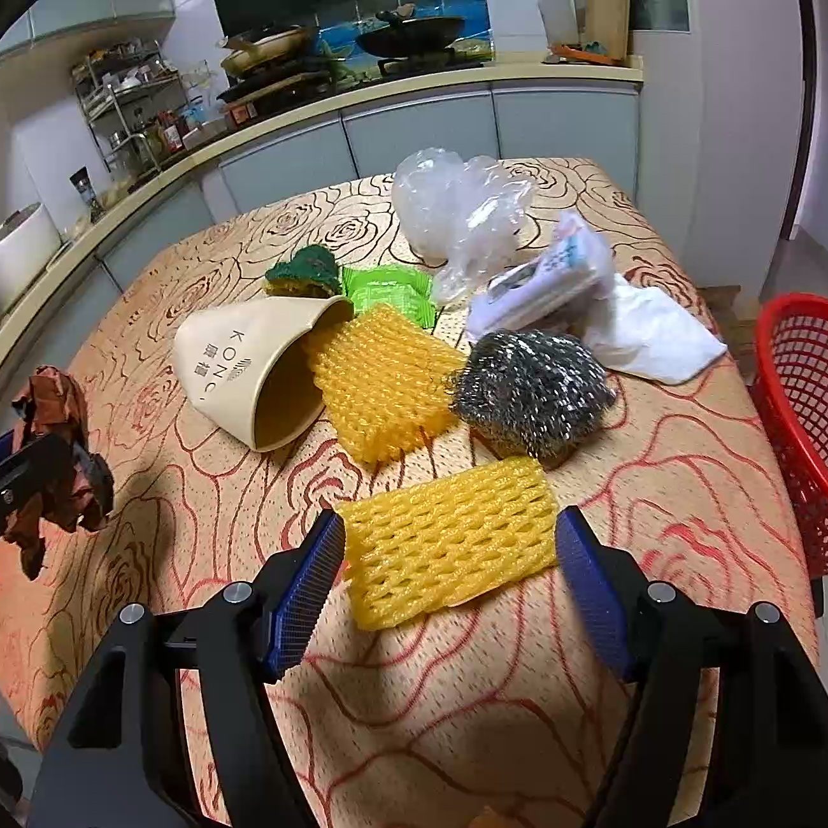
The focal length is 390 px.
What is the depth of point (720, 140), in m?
0.504
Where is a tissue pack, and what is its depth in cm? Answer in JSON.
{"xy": [549, 280], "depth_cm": 14.2}
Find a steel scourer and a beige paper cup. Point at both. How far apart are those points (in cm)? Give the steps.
Steel scourer: at (530, 388), depth ≈ 12.8 cm
Beige paper cup: at (249, 376), depth ≈ 15.7 cm
Offset across the image ≈ 11.5 cm
Depth offset = 15.7 - 12.8 = 2.9 cm
Straight-line distance = √(offset across the image² + depth offset²) = √(11.5² + 2.9²) = 11.9 cm
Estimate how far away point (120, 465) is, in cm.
19.2
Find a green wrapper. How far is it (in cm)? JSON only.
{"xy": [389, 293], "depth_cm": 21.3}
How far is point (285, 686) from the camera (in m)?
0.110
